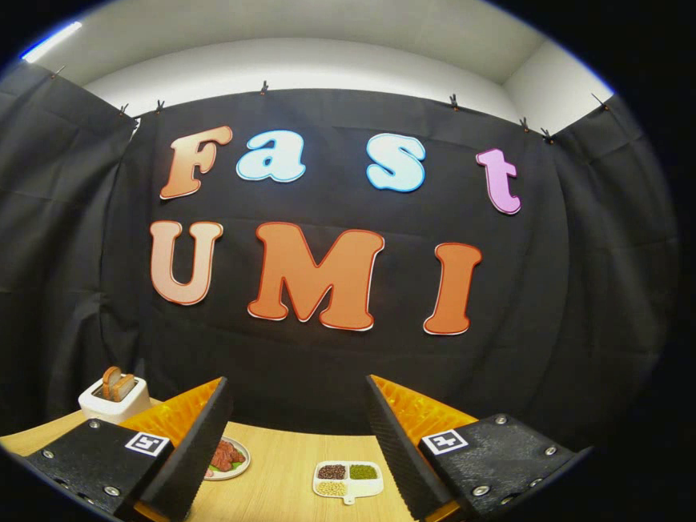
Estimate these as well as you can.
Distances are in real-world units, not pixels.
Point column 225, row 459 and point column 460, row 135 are 48.1 inches apart.
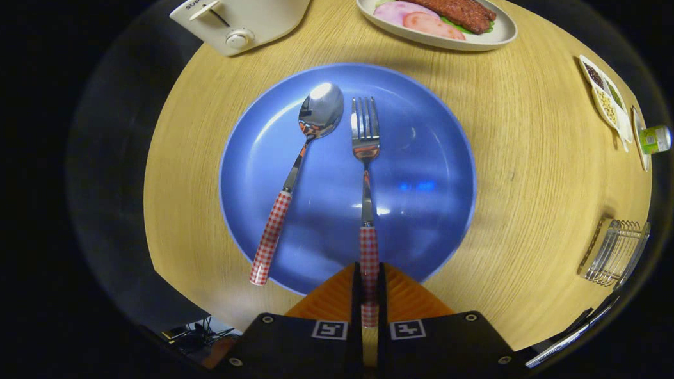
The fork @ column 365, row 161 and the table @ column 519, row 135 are 6.1 inches apart.
